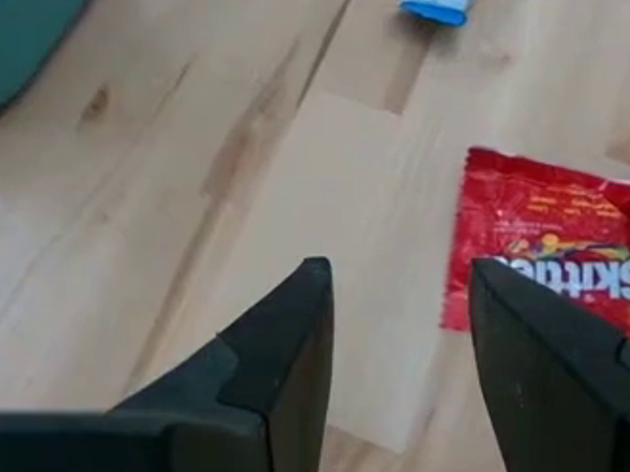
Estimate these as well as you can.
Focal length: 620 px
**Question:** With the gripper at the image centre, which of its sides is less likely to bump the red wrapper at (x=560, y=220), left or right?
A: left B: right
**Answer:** A

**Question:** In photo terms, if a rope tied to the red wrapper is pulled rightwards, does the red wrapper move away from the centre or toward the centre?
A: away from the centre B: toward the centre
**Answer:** A

